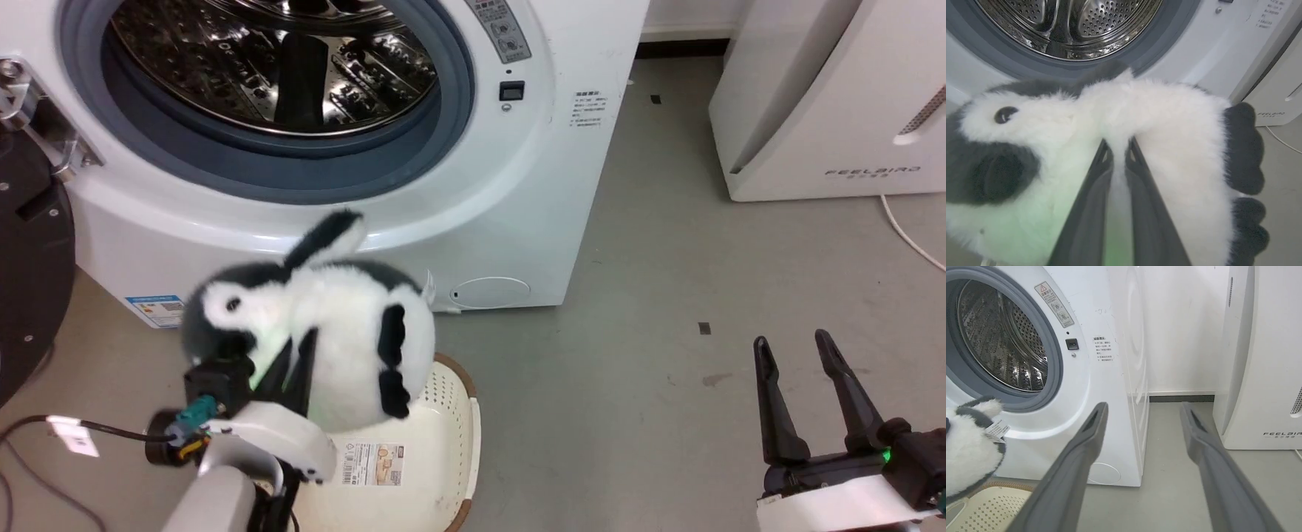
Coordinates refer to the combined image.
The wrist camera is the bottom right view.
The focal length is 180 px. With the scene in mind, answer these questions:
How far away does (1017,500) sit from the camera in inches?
20.78

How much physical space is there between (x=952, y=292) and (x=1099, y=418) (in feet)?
1.83

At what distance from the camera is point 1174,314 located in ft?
2.44

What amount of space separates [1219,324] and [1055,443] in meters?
0.76

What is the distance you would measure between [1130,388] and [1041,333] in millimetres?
213

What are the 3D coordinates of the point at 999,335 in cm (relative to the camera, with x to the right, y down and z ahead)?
(-45.8, -23.3, 70.1)

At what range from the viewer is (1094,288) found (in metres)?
0.29

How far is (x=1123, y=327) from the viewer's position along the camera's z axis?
14.28 inches

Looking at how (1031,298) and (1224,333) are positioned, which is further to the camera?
(1224,333)

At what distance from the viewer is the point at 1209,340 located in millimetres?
769

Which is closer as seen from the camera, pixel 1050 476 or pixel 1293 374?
pixel 1050 476

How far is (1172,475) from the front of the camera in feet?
2.04

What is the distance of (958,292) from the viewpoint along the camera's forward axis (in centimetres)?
43.5

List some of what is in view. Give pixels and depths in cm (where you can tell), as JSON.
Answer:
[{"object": "plush toy", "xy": [948, 454]}, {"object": "basket", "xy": [989, 502], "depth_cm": 52.6}]

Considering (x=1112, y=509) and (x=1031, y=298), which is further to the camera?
(x=1112, y=509)

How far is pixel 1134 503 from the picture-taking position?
56.5cm

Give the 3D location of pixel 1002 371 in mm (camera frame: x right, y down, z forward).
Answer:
(-421, -96, 663)

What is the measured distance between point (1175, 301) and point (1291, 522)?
82.2 cm
